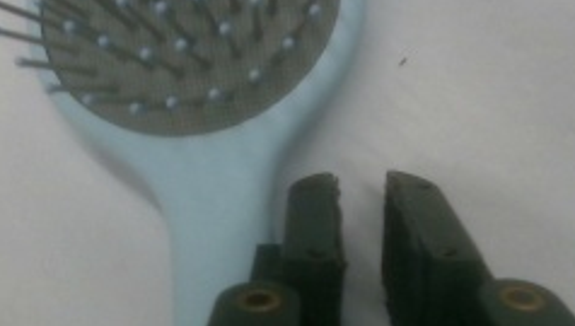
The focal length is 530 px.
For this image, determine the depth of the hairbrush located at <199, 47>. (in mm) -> About 93 mm from the camera.
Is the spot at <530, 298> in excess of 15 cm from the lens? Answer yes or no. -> No.
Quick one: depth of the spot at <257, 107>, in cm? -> Depth: 9.5 cm.
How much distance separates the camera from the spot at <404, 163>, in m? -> I'd estimate 0.118 m.
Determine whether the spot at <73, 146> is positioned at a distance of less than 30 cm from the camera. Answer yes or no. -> Yes.
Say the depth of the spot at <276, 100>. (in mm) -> I'd say 95 mm.
